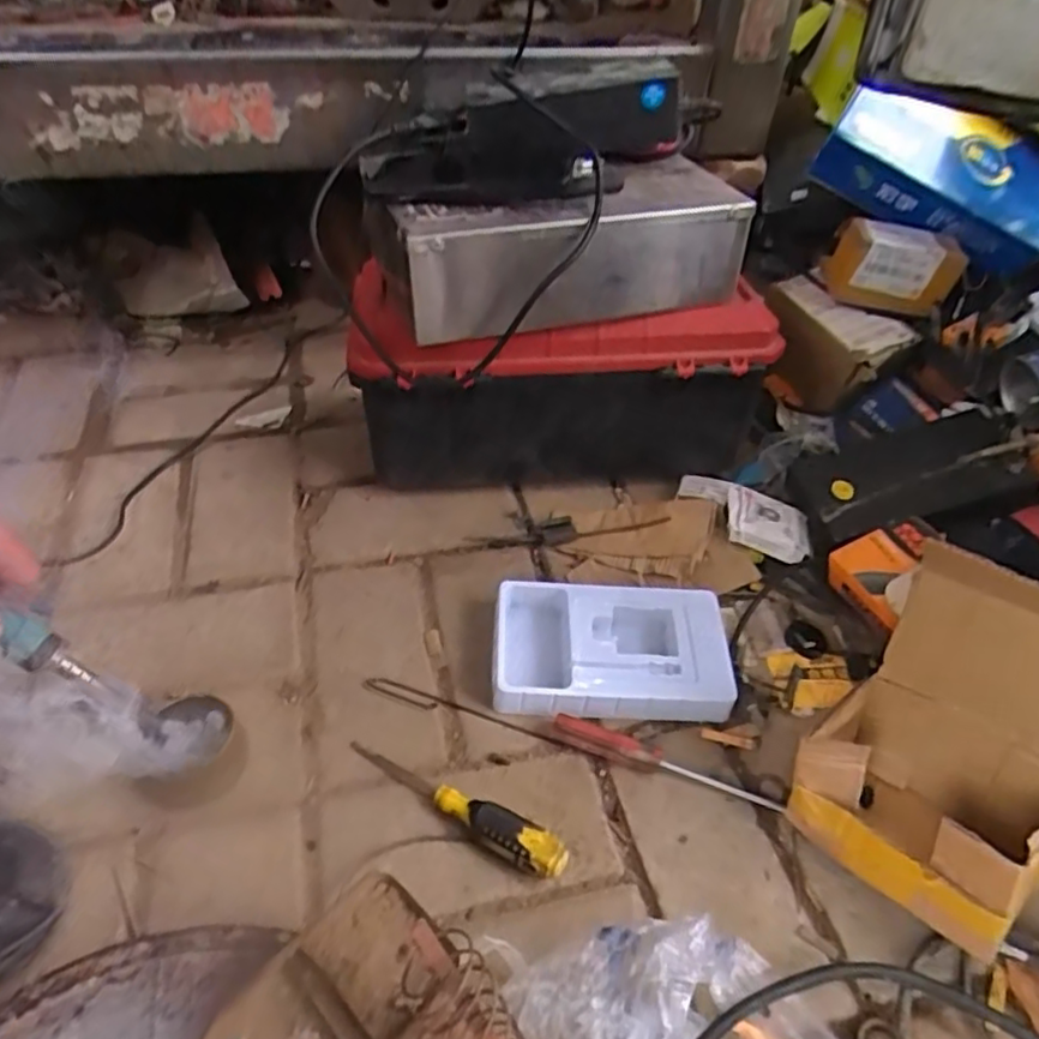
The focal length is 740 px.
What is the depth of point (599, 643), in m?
0.56
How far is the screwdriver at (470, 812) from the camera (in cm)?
48.9
